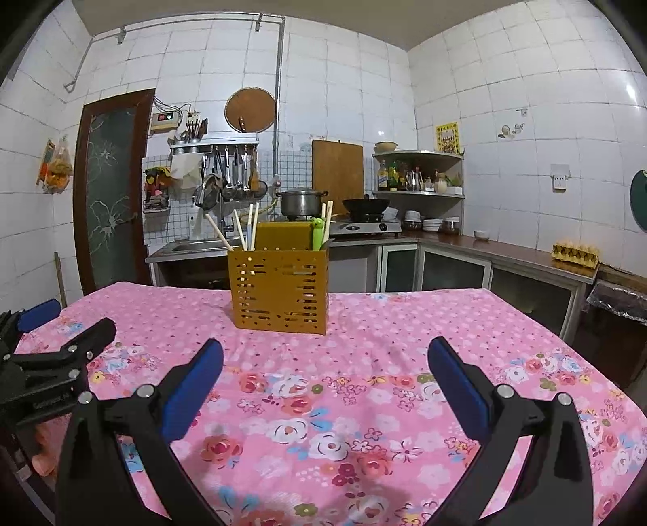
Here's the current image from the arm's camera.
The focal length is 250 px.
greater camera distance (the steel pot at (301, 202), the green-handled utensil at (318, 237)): The steel pot.
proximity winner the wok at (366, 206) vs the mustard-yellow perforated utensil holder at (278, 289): The mustard-yellow perforated utensil holder.
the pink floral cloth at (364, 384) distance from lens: 0.253 m.
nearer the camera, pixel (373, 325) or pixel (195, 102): Pixel (373, 325).
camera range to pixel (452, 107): 1.577 m.
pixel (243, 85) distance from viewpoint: 1.369 m.
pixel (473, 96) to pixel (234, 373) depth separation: 1.083 m.
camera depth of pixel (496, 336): 0.320 m.
